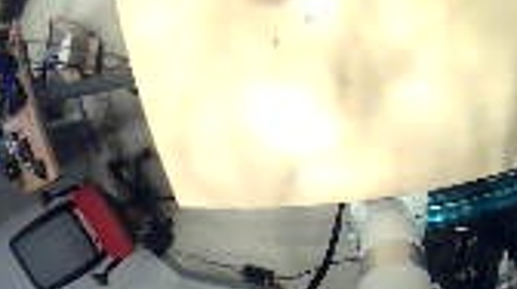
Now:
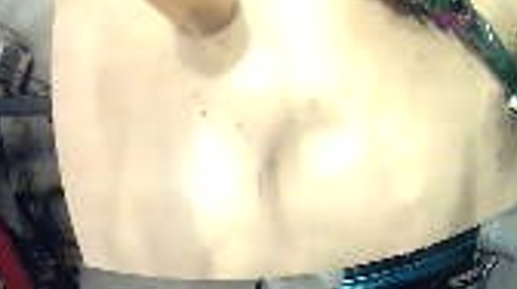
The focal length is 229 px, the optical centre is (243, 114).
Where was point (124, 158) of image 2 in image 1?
[206, 97]
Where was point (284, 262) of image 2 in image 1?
[366, 184]
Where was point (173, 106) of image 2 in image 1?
[244, 40]
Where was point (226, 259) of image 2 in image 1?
[309, 183]
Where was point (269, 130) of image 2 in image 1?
[341, 49]
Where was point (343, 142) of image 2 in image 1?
[417, 55]
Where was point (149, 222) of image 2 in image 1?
[235, 154]
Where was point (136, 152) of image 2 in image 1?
[216, 90]
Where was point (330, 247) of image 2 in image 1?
[412, 167]
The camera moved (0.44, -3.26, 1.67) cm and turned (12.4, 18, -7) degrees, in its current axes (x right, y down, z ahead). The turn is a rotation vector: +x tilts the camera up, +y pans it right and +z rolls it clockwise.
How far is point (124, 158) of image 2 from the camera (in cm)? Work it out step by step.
In image 1: (206, 97)
Lens distortion: too large to triangulate
Depth ≈ 33.9 cm
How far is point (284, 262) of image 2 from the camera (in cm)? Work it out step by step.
In image 1: (366, 184)
Lens distortion: too large to triangulate
Depth ≈ 31.0 cm
